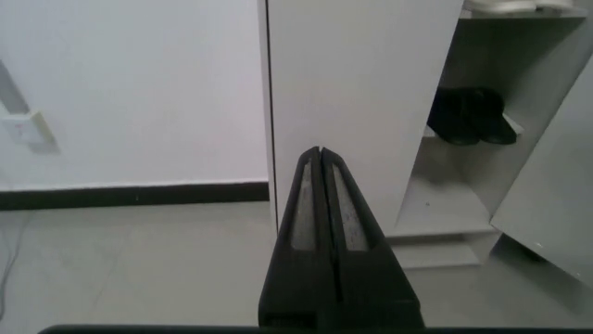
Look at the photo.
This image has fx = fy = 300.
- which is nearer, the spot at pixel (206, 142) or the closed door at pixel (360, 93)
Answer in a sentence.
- The spot at pixel (206, 142) and the closed door at pixel (360, 93) differ in depth, and the closer of them is the closed door at pixel (360, 93).
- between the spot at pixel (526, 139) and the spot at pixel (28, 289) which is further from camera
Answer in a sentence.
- Between the spot at pixel (526, 139) and the spot at pixel (28, 289), the one lying at greater depth is the spot at pixel (28, 289).
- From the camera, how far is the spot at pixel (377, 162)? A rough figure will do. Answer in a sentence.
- From the look of it, the spot at pixel (377, 162) is 499 mm from the camera.
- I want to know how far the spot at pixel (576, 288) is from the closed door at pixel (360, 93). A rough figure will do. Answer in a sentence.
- The spot at pixel (576, 288) and the closed door at pixel (360, 93) are 726 mm apart.
